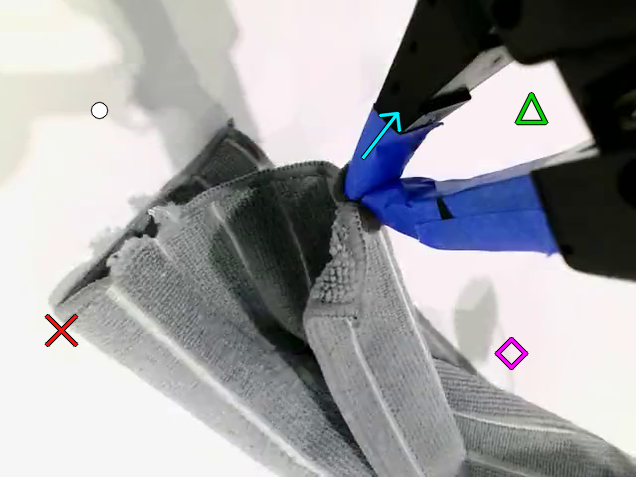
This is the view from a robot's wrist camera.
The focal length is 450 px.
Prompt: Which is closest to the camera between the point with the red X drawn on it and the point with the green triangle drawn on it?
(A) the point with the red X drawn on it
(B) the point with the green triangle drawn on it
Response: A

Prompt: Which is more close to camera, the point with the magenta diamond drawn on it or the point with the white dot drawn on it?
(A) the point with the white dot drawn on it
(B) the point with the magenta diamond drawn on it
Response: A

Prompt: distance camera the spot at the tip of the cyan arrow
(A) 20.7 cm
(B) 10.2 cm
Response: B

